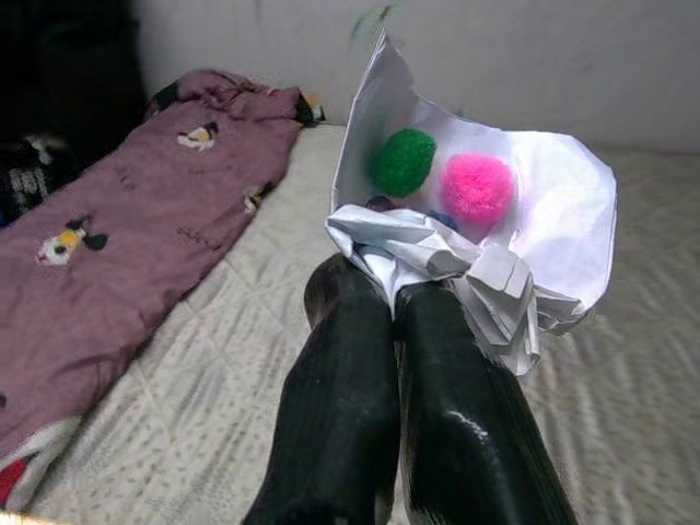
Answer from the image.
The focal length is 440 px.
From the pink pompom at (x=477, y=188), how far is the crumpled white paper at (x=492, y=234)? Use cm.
About 1.3 cm.
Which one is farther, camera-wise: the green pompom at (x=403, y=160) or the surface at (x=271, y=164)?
The surface at (x=271, y=164) is the farther one.
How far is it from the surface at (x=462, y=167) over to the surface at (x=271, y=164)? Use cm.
~93.4 cm
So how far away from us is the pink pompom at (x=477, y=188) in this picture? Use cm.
Looks like 12.1 cm.
